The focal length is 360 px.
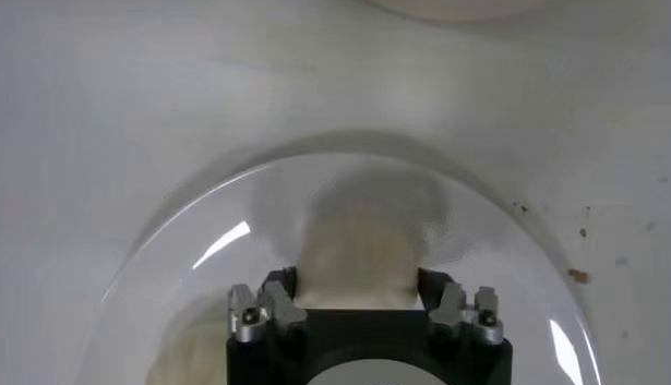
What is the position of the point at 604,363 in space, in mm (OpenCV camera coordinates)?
(184, 117, 239)

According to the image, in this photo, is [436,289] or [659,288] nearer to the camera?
[436,289]

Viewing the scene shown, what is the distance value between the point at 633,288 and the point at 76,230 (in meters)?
0.385

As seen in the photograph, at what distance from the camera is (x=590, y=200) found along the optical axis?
24.9 centimetres

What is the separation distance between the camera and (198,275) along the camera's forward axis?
0.738 ft

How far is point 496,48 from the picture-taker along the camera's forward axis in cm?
26.0

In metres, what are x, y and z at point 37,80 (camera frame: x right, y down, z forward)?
(-0.213, -0.080, 0.256)

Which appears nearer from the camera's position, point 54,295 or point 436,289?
point 436,289

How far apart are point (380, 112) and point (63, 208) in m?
0.229

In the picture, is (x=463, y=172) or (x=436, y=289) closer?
(x=436, y=289)

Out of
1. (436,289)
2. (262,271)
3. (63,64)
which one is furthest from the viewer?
(63,64)

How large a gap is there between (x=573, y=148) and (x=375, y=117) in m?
0.144

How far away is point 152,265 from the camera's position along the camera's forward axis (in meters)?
0.216

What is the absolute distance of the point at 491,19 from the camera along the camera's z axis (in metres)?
0.262

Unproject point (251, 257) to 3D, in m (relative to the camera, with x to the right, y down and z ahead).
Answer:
(-0.054, 0.042, 0.230)

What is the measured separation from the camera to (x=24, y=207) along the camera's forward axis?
0.245 m

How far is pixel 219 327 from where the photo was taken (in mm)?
214

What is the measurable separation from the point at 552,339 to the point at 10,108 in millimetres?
400

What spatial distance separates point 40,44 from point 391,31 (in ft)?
0.834

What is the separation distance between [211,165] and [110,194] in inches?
2.82

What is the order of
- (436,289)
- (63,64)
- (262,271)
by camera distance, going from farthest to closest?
(63,64)
(262,271)
(436,289)

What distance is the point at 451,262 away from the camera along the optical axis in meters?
0.234

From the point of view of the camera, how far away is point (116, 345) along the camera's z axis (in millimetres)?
213
